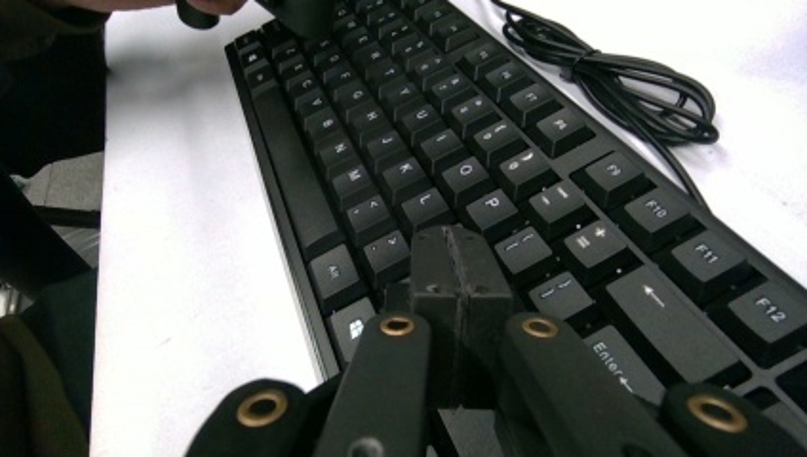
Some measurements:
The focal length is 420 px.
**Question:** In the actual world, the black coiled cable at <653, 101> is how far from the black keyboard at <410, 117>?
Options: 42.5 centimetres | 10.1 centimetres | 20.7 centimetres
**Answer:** 10.1 centimetres

